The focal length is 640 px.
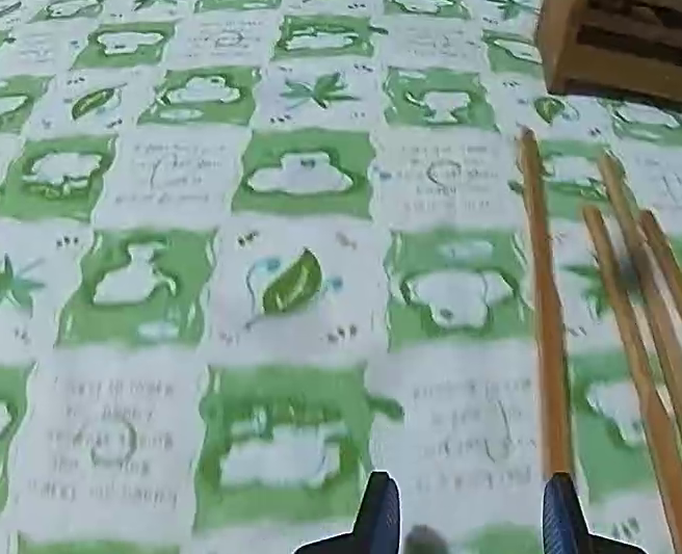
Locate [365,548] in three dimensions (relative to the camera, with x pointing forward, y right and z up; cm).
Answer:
(9.1, 0.3, -4.1)

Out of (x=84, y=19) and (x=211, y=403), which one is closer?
(x=211, y=403)

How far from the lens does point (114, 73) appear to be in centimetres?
25.5

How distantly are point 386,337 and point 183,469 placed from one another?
6.3 centimetres

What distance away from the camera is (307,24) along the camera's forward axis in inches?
11.09

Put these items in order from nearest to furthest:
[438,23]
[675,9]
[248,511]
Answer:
[248,511] < [675,9] < [438,23]

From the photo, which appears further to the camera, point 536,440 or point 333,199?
point 333,199

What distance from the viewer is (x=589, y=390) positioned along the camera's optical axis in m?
0.16

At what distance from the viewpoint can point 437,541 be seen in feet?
0.44

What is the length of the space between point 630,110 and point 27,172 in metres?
0.25

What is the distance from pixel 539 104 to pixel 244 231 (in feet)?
0.45

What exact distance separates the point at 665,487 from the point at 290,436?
9.5cm

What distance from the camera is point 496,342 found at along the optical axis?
17.0 centimetres

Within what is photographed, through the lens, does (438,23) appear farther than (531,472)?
Yes

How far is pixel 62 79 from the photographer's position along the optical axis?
0.25 metres

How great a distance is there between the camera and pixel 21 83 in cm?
25.3

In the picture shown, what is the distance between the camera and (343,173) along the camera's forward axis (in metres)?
0.21

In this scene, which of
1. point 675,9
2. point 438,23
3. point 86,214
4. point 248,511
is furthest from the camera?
point 438,23

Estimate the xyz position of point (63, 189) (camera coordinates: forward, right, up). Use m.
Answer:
(0.206, -0.097, 0.031)

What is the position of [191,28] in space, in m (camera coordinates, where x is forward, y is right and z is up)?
(0.280, -0.074, 0.116)

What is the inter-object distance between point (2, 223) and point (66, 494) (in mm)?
102

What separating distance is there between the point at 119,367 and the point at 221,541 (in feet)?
0.18

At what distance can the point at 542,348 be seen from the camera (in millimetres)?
169
